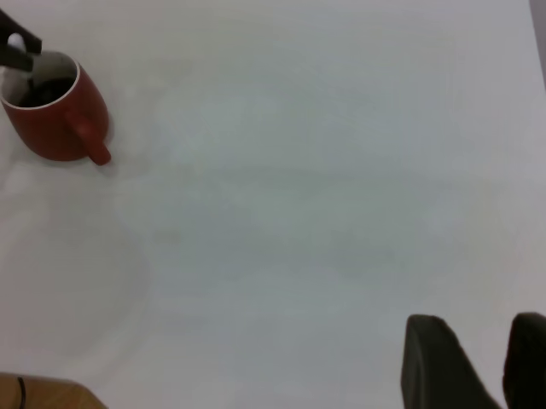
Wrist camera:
Q1. i need the depth for the spot at column 64, row 173
(a) 88.4 cm
(b) 35.6 cm
(c) 56.1 cm
A1. c

Q2. How far away does the cup seen at column 56, row 118 sit from the point where this was shot?
(a) 26.0 cm
(b) 72.9 cm
(c) 36.7 cm
(d) 51.7 cm
A2. d

Q3. In this picture, how far from the camera is the spot at column 371, row 248?
(a) 77.5 cm
(b) 34.4 cm
(c) 22.9 cm
(d) 51.7 cm
A3. d

Q4. How far into the scene is the spot at column 165, row 342, counting from the camera?
(a) 90.5 cm
(b) 47.2 cm
A4. b

Q5. what's the gap in depth from the spot at column 512, row 357 to the spot at column 444, row 262
(a) 8.8 cm
(b) 38.4 cm
(c) 4.2 cm
(d) 18.3 cm
A5. b

